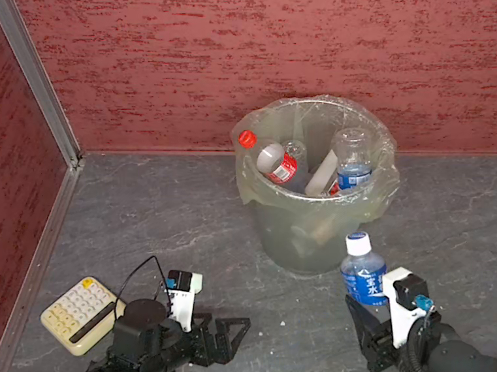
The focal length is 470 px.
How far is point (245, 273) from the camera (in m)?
1.021
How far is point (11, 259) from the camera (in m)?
1.007
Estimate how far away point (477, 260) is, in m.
1.042
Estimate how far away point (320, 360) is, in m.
0.901
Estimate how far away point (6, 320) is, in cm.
99.7
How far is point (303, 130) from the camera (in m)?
0.979
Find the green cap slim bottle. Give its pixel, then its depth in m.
(323, 171), 0.950 m
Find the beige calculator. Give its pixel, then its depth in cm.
(81, 318), 92.4 cm
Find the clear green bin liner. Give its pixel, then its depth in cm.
(321, 153), 96.7 cm
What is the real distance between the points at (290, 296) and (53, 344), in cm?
47.6
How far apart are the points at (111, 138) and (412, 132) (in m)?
0.786
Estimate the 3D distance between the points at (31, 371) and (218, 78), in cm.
71.1
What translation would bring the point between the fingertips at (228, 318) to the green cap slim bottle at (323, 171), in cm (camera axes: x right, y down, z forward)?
17.7, -26.3, 12.8
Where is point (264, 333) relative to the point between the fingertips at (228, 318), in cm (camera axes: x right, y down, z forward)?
5.8, 5.6, 11.1
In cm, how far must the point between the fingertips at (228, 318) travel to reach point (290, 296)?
19.8
